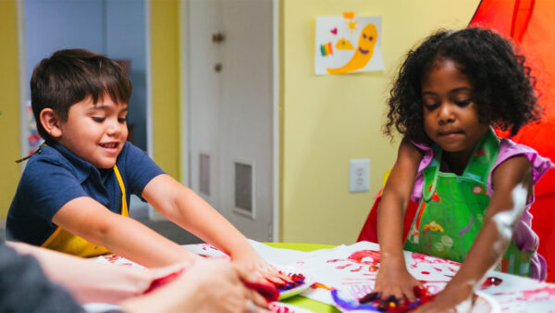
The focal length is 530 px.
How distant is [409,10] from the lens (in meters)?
1.76

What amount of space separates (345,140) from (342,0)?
1.48 ft

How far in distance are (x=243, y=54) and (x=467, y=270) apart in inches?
69.6

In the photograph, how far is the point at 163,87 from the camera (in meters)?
2.96

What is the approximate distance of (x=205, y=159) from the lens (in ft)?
9.26

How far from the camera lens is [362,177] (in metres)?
1.79

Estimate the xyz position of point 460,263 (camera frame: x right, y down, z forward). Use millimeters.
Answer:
(263, 154, 763)

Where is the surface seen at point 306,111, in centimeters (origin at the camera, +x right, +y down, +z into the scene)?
(9, -15, 172)

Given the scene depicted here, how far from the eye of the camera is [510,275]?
675 millimetres

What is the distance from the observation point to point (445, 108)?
2.28ft

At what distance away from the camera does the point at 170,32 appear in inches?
116

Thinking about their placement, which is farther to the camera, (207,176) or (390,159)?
(207,176)

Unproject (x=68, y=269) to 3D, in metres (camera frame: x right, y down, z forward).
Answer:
(-0.21, 0.12, 0.54)

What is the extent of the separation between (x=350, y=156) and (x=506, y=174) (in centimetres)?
109

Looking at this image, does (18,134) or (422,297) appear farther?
(18,134)

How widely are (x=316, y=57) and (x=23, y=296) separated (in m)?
1.42

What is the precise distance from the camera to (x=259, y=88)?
6.82ft

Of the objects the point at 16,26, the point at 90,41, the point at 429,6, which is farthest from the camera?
the point at 90,41

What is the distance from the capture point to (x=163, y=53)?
2.94m

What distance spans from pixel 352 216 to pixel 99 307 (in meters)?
1.31

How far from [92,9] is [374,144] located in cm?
368

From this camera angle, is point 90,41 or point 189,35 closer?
point 189,35

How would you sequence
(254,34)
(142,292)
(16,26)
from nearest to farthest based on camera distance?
(142,292) → (254,34) → (16,26)
